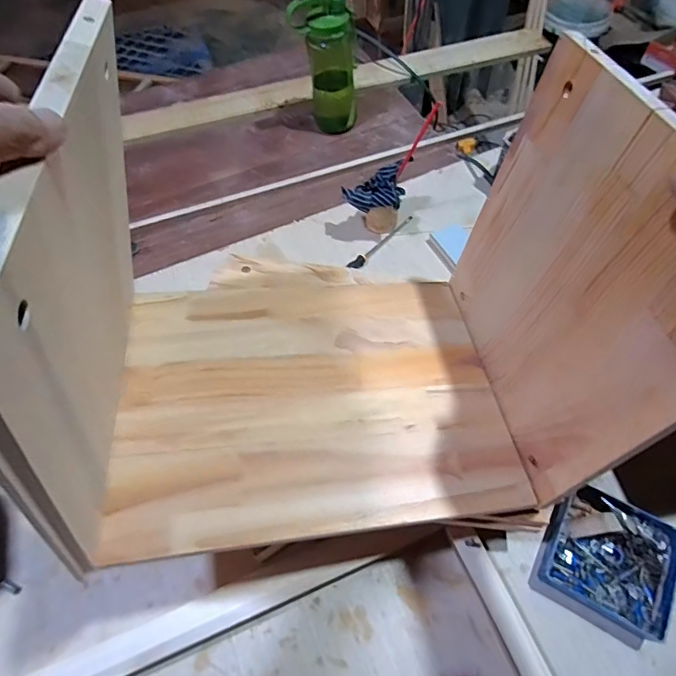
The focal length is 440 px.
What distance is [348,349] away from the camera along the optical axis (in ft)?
1.949

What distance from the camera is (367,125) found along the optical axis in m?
1.037

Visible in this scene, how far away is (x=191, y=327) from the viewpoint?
596 mm

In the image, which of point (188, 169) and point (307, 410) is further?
point (188, 169)

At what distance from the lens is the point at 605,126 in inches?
14.90

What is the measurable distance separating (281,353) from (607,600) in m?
0.500

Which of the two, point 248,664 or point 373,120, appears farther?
point 373,120

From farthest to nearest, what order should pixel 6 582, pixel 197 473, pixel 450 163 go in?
pixel 450 163 > pixel 6 582 > pixel 197 473

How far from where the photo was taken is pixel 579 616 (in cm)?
55.4

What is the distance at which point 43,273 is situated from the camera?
233mm

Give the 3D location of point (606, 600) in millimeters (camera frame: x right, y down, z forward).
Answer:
(324, 317, 537)

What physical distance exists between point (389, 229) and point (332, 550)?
0.569m

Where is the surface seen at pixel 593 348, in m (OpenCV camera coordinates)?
(0.231, 0.009, 0.403)

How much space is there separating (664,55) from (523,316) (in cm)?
213.1

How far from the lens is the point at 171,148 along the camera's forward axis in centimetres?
101.7

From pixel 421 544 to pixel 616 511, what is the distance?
25.9 centimetres

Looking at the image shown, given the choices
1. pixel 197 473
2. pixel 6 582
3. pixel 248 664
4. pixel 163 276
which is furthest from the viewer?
pixel 163 276

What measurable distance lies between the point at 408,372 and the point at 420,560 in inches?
9.65

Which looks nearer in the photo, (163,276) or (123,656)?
(123,656)

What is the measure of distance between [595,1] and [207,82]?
172.2 cm

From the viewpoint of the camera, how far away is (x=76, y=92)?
27.3 cm

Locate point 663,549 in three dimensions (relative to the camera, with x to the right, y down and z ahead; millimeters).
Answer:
(406, 264, 555)

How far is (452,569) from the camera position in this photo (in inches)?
22.43
